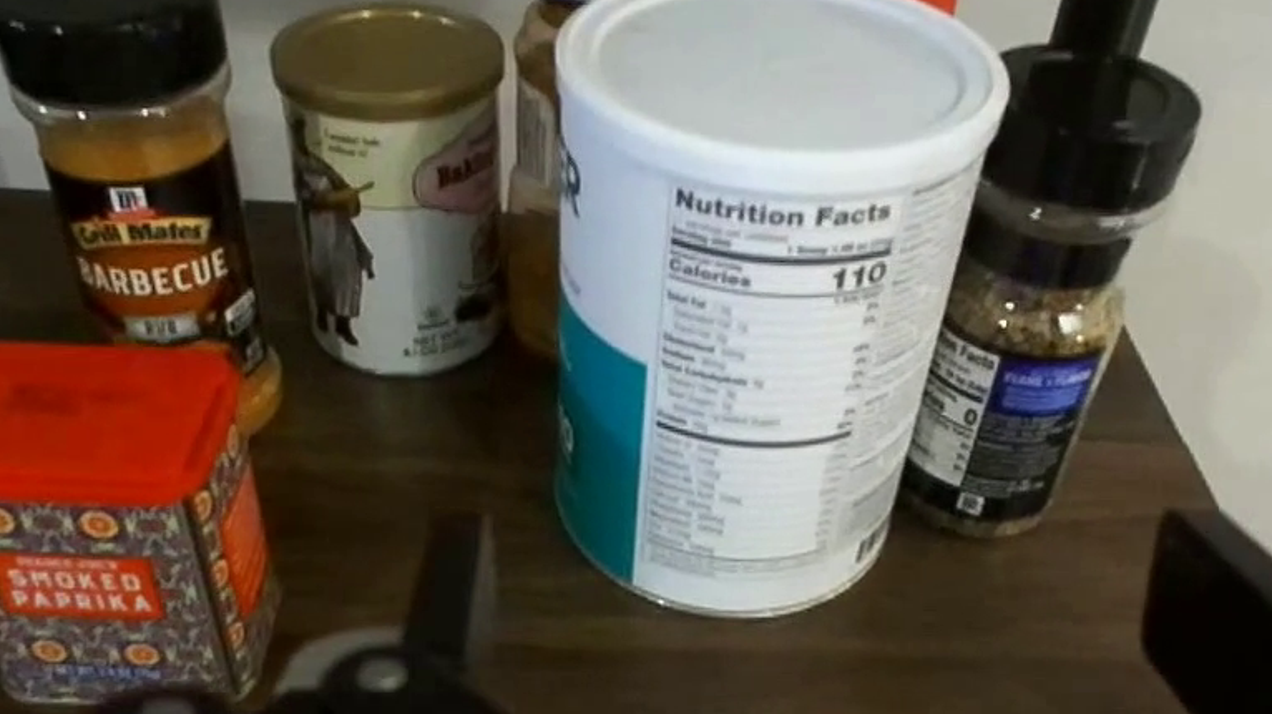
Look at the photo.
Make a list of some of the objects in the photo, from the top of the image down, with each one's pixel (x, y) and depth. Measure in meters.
- baking powder can: [391, 110]; 0.347 m
- black lid seasoning jar: [1086, 151]; 0.284 m

